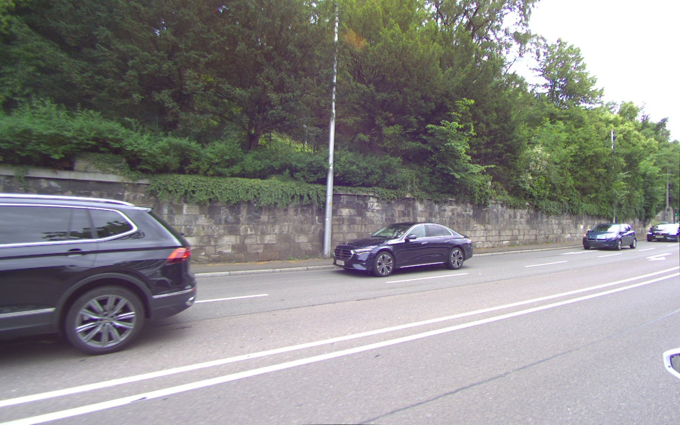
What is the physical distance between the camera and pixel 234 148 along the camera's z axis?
436 inches

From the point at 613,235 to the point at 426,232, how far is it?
1472 centimetres

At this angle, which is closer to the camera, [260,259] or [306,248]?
[260,259]

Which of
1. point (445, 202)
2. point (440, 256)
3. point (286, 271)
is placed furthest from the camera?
point (445, 202)

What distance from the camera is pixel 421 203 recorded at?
1586cm

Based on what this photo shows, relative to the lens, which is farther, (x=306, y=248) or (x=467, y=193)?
(x=467, y=193)

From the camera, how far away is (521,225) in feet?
68.1

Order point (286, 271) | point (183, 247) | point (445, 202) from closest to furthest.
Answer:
point (183, 247) → point (286, 271) → point (445, 202)

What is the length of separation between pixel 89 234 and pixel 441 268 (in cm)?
927

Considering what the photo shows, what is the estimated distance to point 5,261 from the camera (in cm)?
338

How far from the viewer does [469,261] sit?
38.8 feet

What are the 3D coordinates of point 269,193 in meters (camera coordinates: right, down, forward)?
(-2.44, -0.70, 11.62)

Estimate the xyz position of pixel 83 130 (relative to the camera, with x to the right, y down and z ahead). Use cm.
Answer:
(-659, -207, 887)

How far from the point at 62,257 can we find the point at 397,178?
12178 mm

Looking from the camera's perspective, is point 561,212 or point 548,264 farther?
point 561,212

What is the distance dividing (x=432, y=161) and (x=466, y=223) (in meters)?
3.99

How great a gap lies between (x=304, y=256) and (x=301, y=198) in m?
1.99

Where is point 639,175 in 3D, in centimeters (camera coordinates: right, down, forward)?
(2981, -379, 3499)

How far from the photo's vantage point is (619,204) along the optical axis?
31.1 m

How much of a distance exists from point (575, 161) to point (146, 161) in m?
26.7

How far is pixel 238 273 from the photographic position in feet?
31.2

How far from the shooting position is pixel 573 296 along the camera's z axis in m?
6.79

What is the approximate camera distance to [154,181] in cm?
986
